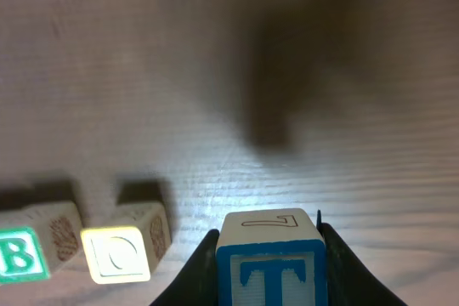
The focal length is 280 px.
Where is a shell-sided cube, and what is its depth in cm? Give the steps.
Location: (270, 256)
Edge pixels: (216, 257), (325, 257)
Size in pixels = 325 - 216 = 109 px
Real size ~ 3.0 cm
Depth = focal length * real size / size in pixels = 280 * 3.0 / 109 = 7.7 cm
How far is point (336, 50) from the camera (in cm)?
13.9
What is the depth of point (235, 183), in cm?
15.6
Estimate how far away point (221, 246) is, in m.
0.07
